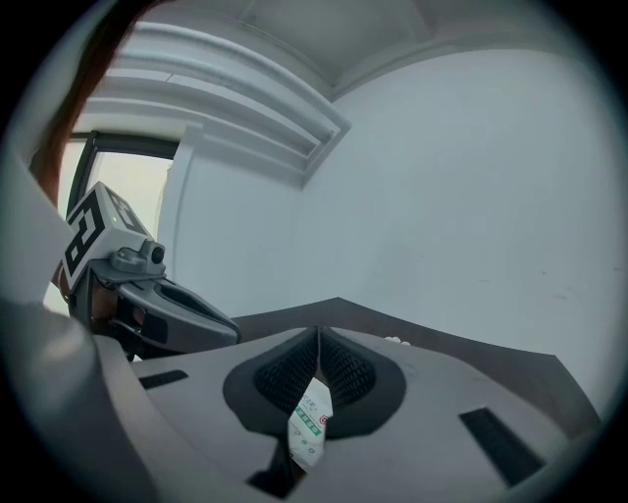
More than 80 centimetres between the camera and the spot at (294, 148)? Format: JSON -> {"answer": true}
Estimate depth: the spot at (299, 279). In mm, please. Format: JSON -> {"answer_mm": 1314}
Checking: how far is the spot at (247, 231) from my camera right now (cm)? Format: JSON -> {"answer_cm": 111.4}
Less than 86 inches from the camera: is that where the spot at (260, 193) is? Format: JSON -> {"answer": true}
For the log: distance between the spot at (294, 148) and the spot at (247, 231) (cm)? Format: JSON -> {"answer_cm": 93.5}
